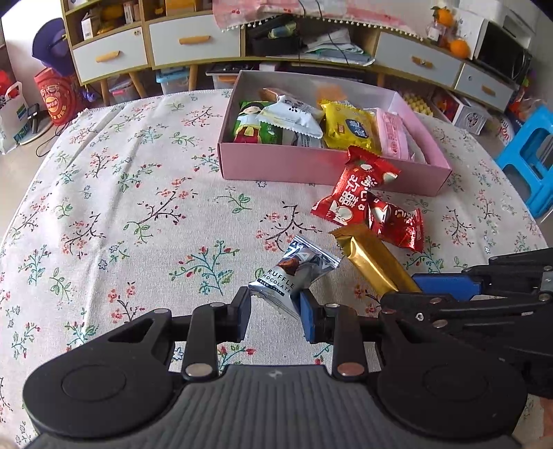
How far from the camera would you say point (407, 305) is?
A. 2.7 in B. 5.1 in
B

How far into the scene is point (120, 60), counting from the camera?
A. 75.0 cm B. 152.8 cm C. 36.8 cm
A

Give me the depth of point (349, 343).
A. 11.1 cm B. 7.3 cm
B

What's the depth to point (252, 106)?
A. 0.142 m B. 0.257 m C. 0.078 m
B

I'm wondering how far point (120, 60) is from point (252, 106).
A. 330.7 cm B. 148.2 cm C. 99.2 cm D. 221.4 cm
C

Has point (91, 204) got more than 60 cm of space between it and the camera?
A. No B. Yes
A

